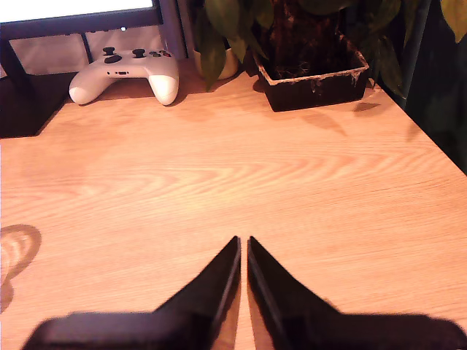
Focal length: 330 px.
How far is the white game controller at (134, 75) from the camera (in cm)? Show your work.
Physical size: about 15.1 cm
Edge pixels: (76, 75), (178, 76)
Size in pixels = sqrt((178 - 76)^2 + (76 - 75)^2) = 102 px
Distance from the camera = focal length * physical size / size in pixels = 330 * 15.1 / 102 = 48.9 cm
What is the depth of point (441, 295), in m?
0.219
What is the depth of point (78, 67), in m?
0.576
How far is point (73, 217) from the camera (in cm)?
30.8
